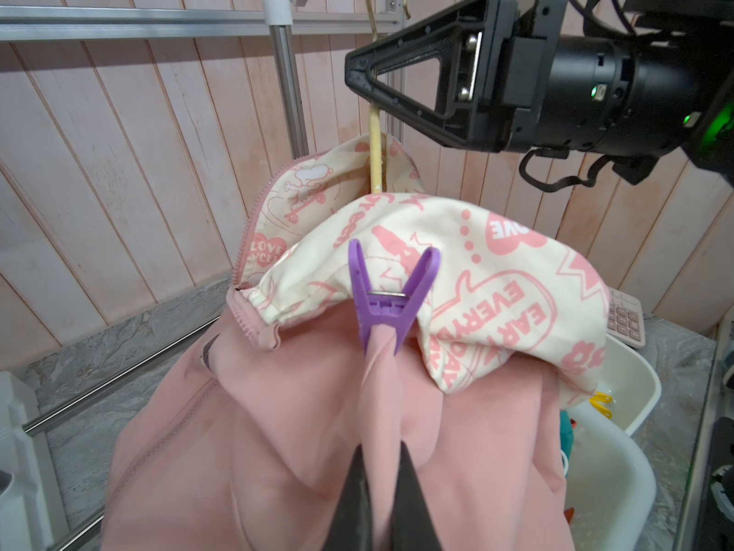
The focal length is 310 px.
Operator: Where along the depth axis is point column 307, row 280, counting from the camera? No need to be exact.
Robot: 15 cm
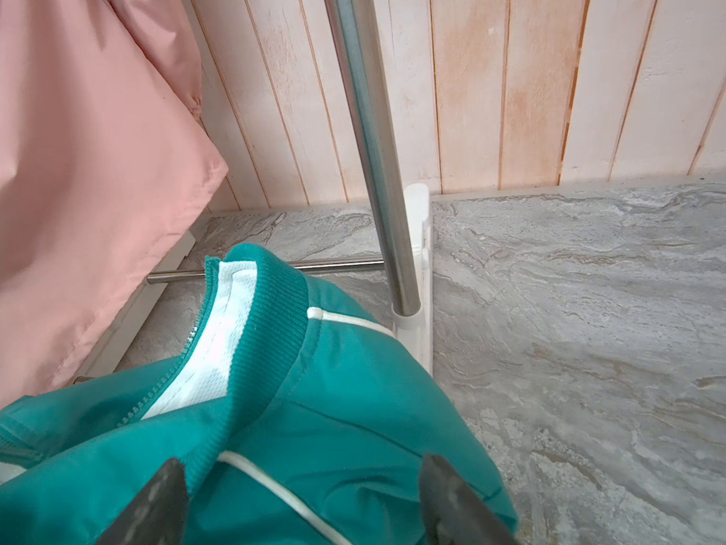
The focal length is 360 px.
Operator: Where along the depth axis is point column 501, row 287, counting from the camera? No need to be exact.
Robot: 38 cm
